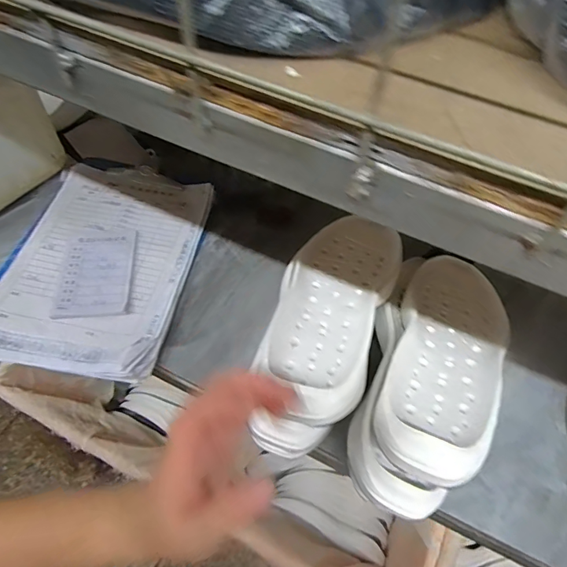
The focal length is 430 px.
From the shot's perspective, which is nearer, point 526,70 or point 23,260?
point 526,70

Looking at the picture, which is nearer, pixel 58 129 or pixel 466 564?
pixel 58 129

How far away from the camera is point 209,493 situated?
25.1 centimetres

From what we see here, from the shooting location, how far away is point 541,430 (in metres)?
0.482

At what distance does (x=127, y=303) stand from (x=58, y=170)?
286 mm

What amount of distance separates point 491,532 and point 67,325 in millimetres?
503

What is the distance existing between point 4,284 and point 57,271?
62 mm

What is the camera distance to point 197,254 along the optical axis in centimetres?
59.6

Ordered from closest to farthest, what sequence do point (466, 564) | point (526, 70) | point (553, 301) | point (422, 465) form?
point (526, 70), point (422, 465), point (553, 301), point (466, 564)

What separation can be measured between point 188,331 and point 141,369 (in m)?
0.071

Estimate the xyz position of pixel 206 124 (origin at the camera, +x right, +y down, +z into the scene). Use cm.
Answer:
(-3.1, -6.4, 17.0)

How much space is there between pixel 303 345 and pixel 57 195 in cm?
46.0

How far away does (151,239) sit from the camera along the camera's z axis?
594mm

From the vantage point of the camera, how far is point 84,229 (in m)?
0.605

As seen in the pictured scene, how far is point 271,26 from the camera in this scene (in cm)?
15.3

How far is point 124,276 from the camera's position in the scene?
554 millimetres

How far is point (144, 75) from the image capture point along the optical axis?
0.168 metres

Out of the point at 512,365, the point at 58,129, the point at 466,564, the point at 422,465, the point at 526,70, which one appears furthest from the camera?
the point at 466,564

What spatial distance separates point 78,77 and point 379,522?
46.07 inches

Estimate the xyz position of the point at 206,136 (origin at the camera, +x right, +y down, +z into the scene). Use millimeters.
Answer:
(-32, -60, 176)

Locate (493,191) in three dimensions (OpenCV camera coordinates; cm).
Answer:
(6.9, -3.0, 13.7)

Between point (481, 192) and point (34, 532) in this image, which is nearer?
point (481, 192)

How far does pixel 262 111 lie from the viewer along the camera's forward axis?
15.4 centimetres
